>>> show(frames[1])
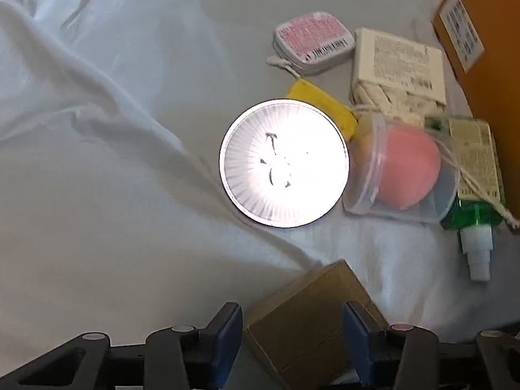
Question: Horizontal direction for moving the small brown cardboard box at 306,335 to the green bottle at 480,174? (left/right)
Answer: Right.

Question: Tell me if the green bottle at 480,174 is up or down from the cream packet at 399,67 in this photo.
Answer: Down.

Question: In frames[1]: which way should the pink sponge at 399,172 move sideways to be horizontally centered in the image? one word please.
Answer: Left.

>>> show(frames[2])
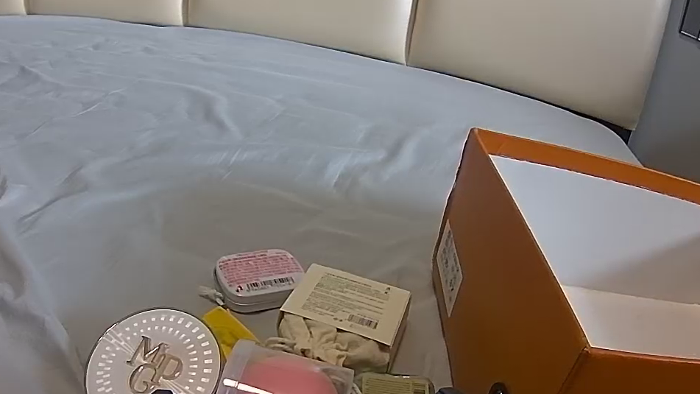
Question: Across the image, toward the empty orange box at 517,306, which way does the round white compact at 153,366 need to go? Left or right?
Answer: Right.

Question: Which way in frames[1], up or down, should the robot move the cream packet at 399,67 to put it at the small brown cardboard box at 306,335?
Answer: Down.

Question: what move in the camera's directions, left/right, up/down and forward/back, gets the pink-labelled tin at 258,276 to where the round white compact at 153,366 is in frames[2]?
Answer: 1.8 inches left, 1.7 inches down, 4.0 inches back.

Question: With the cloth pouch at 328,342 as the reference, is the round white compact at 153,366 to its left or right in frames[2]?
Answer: Left.

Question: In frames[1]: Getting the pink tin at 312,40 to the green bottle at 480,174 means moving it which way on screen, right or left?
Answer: Right.

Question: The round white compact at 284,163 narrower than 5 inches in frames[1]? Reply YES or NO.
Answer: YES.

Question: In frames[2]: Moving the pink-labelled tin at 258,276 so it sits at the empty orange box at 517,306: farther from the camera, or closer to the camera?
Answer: Closer.

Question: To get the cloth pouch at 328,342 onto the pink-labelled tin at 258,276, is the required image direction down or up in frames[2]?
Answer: Up.

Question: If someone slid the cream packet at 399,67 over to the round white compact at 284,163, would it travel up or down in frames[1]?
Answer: Down.

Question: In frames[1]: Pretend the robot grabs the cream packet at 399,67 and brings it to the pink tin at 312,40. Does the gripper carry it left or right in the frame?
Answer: Left.

